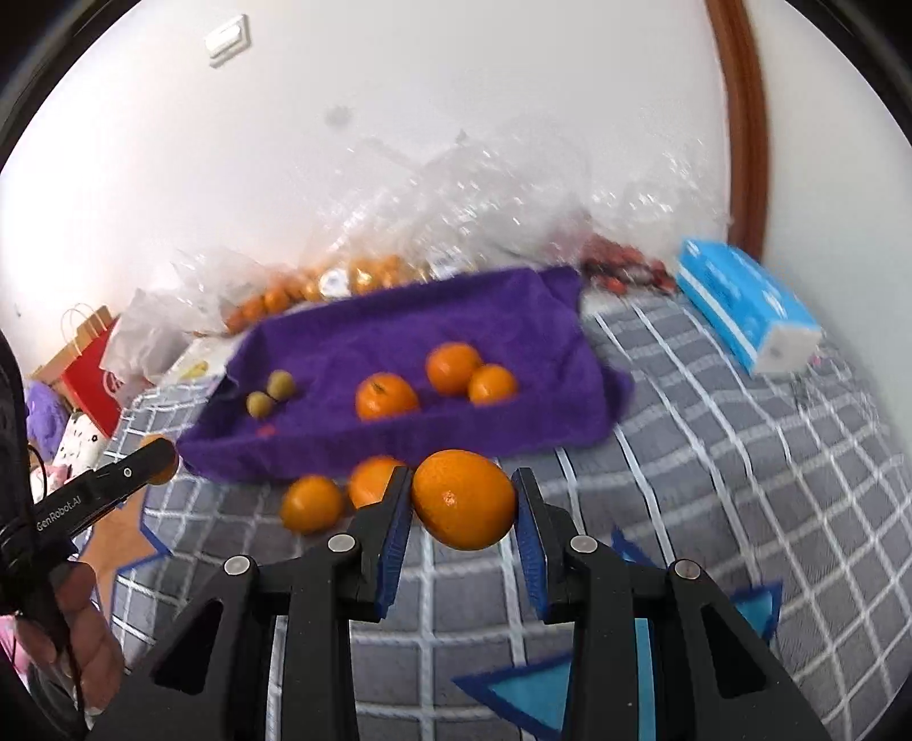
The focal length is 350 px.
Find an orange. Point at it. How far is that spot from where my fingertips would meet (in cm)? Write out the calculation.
Where the fingertips would meet: pixel (465, 485), depth: about 12.9 cm
Orange: pixel (463, 497), depth: about 9.7 cm
Forward = object depth - fingertip depth = 9.7 - 12.9 = -3.2 cm
Right of the fingertips: about -0.1 cm
Down from the fingertips: about -0.6 cm
Distance = sqrt(forward^2 + right^2 + down^2) = sqrt((-3.2)^2 + (-0.1)^2 + (-0.6)^2) = 3.3 cm
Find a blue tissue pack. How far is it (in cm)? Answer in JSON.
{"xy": [755, 325], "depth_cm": 20.1}
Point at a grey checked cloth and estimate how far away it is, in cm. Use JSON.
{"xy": [758, 479], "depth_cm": 15.3}
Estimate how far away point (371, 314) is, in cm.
37.2
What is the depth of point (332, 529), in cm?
19.3
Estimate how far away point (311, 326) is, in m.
0.37
